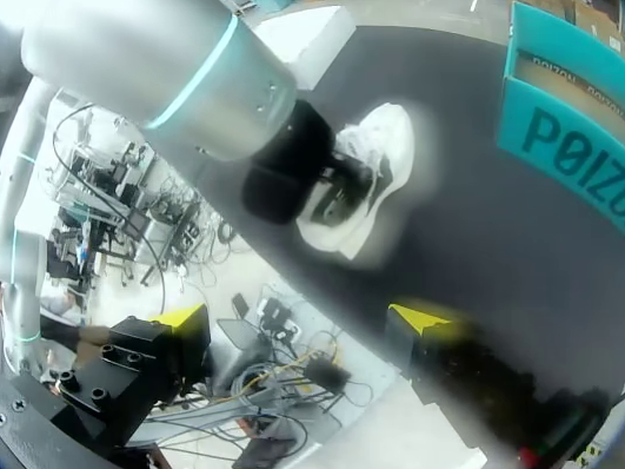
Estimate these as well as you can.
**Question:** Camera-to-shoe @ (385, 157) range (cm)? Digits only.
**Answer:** 35.4

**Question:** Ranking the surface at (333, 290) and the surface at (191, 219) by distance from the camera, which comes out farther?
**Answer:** surface at (191, 219)

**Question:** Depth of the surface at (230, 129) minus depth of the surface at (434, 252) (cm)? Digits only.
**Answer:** -20.4

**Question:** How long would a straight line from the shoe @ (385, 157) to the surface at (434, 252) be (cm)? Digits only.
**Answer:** 16.3

